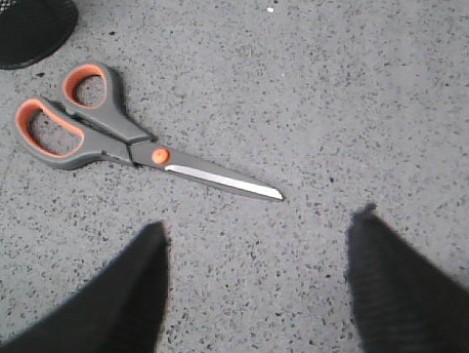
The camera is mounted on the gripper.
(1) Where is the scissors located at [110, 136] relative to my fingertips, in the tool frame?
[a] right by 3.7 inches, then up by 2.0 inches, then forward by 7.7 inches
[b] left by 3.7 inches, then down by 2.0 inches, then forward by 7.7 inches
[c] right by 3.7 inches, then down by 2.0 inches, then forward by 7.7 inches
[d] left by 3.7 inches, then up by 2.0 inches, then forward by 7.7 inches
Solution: b
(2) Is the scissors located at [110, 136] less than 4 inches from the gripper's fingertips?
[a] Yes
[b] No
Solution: b
